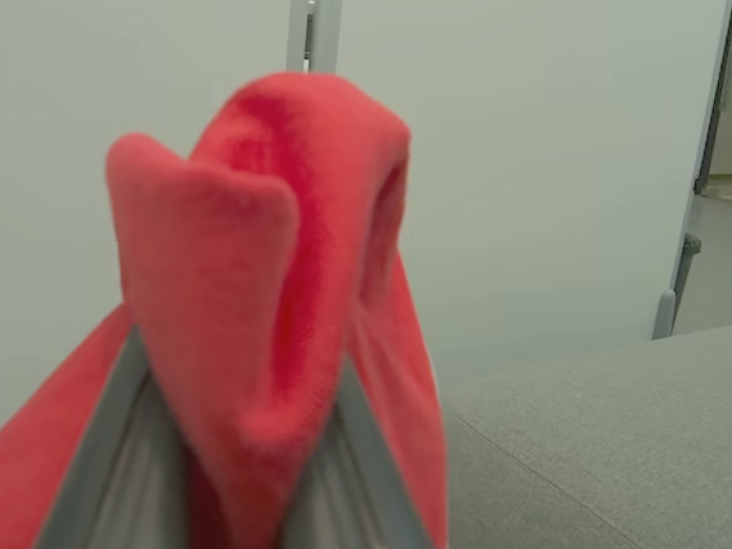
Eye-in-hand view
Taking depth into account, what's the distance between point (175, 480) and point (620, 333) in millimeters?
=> 1548
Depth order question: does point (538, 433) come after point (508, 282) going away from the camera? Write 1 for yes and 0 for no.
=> 0
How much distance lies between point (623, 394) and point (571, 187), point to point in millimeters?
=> 635
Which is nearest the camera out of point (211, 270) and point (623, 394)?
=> point (211, 270)
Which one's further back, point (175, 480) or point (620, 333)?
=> point (620, 333)
